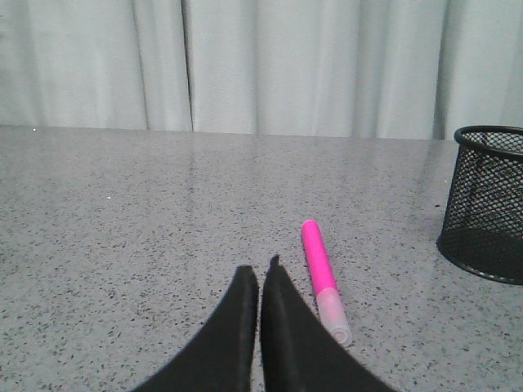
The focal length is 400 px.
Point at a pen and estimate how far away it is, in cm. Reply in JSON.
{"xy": [333, 318], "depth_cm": 23.8}
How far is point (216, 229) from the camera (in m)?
0.353
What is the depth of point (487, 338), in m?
0.239
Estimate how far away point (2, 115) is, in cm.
65.4
